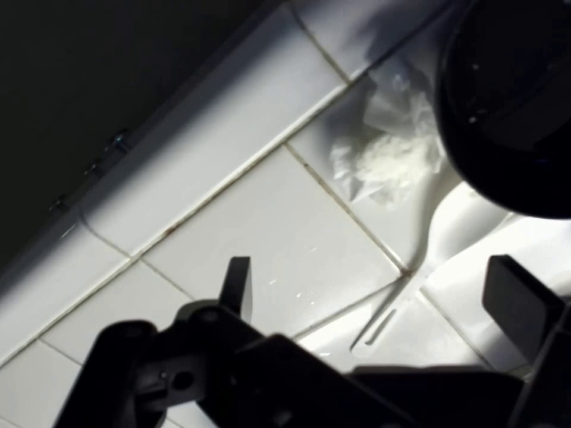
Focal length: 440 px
Question: Give me the range from the camera to the spot at pixel (80, 80).
Answer: 1179 millimetres

Question: Give me the range from the camera to the spot at pixel (543, 270).
Answer: 239 millimetres

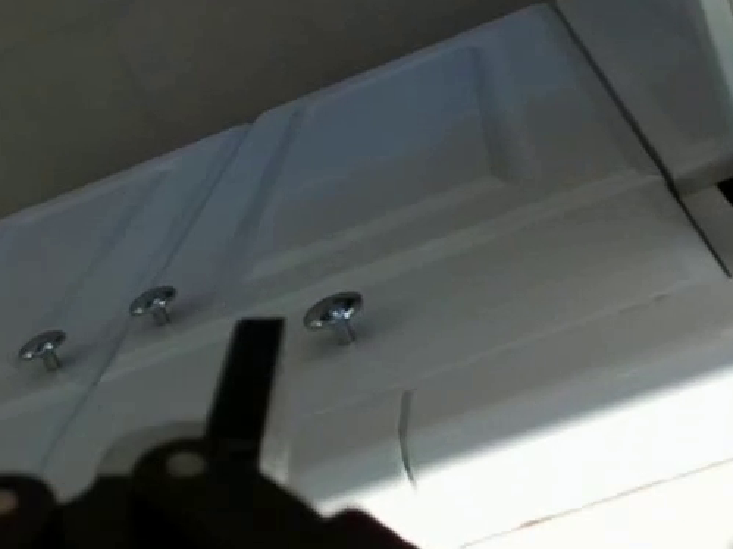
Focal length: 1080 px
Question: Give me the range from the camera to the spot at pixel (488, 163).
Answer: 687 millimetres

Question: Give me the range from the camera to the spot at pixel (106, 391).
Answer: 596 millimetres

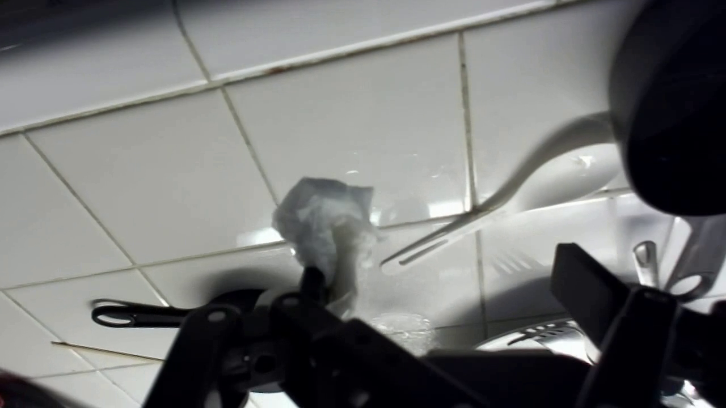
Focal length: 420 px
Question: Give me the range from the camera to the spot at pixel (205, 338).
Answer: 99 millimetres

Question: Give me the range from the camera to the spot at pixel (625, 53).
Answer: 172 millimetres

